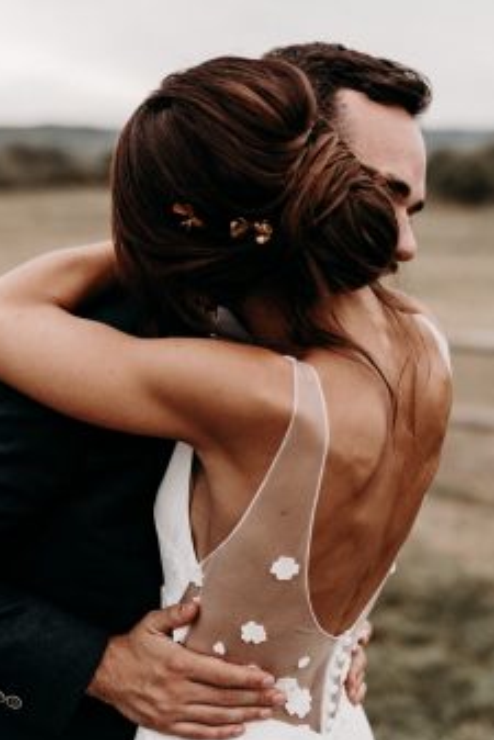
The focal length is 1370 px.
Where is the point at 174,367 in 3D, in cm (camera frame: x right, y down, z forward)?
(-8, 0, 156)

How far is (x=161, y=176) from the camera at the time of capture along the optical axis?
5.09 feet

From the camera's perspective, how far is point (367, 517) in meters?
1.64

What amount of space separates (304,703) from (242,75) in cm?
77

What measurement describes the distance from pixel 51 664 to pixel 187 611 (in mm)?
197

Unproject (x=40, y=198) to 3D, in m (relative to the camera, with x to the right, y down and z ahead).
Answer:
(-5.46, -4.53, 36.19)

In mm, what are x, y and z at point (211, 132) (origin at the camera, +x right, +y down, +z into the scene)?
(-39, -265, 1533)

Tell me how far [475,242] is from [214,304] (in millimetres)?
31379

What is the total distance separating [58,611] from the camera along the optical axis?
1738mm

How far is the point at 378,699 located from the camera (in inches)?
206

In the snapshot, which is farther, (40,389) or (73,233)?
(73,233)

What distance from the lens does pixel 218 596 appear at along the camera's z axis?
1.64m

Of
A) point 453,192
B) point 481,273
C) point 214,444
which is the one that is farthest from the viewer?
point 453,192

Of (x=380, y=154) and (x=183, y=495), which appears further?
(x=380, y=154)

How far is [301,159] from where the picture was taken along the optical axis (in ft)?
5.15

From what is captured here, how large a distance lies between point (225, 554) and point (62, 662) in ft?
0.91

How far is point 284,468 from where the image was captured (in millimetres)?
1548

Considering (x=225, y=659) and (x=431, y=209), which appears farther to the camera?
(x=431, y=209)

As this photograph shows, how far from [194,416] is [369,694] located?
3908 mm

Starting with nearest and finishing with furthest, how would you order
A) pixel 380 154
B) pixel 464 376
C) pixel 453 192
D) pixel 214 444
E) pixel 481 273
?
pixel 214 444
pixel 380 154
pixel 464 376
pixel 481 273
pixel 453 192

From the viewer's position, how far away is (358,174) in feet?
5.25

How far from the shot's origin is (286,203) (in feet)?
5.11

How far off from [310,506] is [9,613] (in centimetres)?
42
